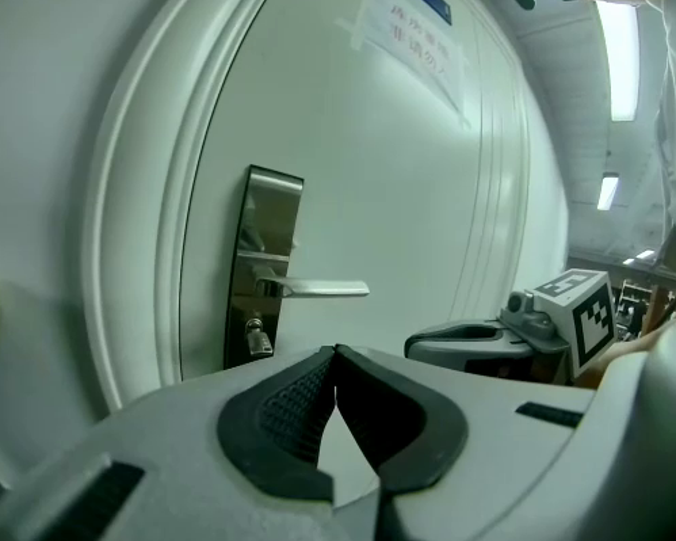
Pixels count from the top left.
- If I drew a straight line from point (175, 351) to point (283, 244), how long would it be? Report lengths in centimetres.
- 20.6 cm.
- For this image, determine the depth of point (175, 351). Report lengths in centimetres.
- 21.9 cm.
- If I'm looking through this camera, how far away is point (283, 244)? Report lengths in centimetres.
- 24.6 cm.
